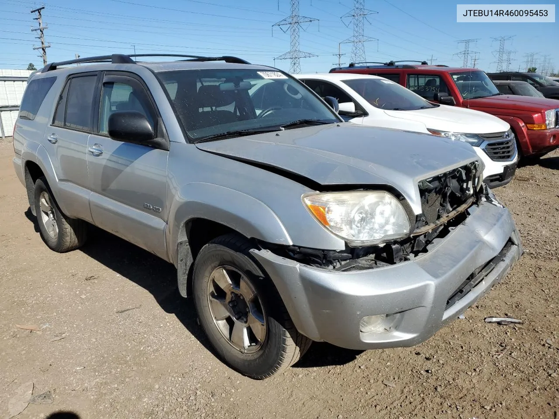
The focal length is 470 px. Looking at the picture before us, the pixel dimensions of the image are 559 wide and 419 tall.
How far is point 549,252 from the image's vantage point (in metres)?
4.46

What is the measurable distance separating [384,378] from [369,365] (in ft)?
0.53

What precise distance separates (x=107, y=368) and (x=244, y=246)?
1320 mm

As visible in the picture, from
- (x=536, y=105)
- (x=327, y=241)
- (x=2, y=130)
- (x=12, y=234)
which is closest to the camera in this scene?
(x=327, y=241)

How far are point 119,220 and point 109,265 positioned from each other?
129cm

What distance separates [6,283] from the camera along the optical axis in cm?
438

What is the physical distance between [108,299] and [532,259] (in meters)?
3.83

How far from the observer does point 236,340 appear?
2852 mm

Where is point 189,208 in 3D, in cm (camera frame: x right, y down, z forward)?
(-55, 0, 284)

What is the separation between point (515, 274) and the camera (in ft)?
13.2

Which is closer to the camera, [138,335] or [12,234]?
[138,335]

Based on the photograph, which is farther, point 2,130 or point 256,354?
point 2,130

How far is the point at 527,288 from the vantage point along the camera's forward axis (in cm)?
376

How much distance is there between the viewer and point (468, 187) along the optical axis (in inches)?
117

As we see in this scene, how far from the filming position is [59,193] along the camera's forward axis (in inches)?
172

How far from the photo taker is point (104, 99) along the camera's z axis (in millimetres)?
3879

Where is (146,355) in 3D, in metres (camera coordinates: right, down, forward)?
(-0.89, 0.98, 3.15)

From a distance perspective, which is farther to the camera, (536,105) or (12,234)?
(536,105)

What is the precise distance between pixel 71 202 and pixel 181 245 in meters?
1.75

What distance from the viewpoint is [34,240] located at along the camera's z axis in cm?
561

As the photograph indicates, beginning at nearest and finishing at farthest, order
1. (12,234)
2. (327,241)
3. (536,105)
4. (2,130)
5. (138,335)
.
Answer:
(327,241)
(138,335)
(12,234)
(536,105)
(2,130)

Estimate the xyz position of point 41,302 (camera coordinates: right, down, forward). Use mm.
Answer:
(-2017, 791, 3955)

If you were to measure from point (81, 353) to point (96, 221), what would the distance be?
1.20 metres
